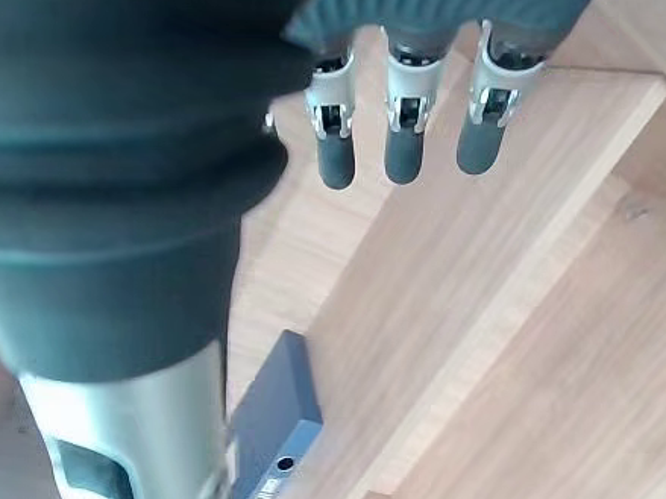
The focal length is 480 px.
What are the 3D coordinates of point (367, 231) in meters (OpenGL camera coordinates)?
(0.040, 0.020, -0.569)

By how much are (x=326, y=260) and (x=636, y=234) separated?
0.356 metres

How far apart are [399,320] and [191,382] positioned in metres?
0.373

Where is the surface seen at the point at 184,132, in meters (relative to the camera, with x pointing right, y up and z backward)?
(-0.016, 0.012, -0.052)

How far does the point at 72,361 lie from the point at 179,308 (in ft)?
0.056

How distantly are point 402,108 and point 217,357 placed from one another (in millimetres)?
140

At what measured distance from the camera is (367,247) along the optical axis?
1.806 feet

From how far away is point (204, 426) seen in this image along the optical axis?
0.275 feet

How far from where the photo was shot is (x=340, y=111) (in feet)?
0.569

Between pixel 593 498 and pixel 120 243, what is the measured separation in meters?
0.618

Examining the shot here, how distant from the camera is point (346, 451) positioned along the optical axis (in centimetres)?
43.2

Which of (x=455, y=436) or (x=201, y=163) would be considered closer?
(x=201, y=163)

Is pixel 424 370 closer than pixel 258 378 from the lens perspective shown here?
Yes

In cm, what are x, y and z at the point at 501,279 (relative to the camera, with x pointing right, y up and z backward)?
(11.7, -2.2, -34.2)

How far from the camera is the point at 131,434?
77 mm

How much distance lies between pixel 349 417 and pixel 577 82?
32.5 centimetres

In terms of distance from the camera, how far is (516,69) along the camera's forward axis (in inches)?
5.95

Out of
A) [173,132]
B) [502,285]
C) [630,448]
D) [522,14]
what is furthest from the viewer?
[630,448]

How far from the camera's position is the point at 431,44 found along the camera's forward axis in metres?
0.151

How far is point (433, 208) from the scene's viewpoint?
455mm

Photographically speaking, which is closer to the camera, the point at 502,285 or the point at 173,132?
the point at 173,132

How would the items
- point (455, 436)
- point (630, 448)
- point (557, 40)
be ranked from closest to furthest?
point (557, 40) < point (630, 448) < point (455, 436)

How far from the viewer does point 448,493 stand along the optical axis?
0.678 metres
